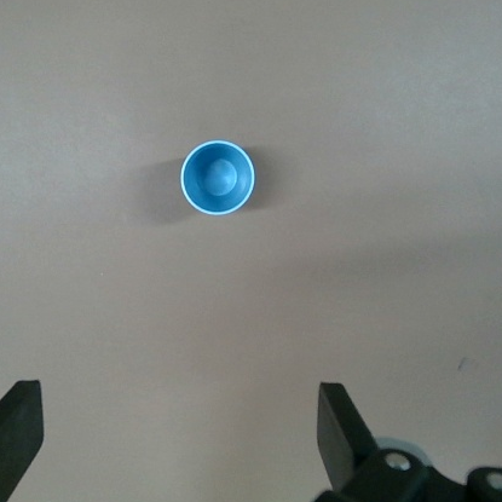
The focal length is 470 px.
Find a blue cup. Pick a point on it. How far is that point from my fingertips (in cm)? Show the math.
Where the fingertips would meet: at (180, 411), depth ≈ 16.4 cm
Blue cup: at (218, 171), depth ≈ 58.4 cm
Forward = object depth - fingertip depth = 58.4 - 16.4 = 42.0 cm
Right of the fingertips ≈ 2.1 cm
Down from the fingertips ≈ -14.0 cm
Straight-line distance = √(forward² + right² + down²) = √(42.0² + 2.1² + (-14.0)²) = 44.3 cm
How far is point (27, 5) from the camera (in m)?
0.570
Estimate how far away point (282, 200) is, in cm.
60.2
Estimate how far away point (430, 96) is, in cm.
58.5
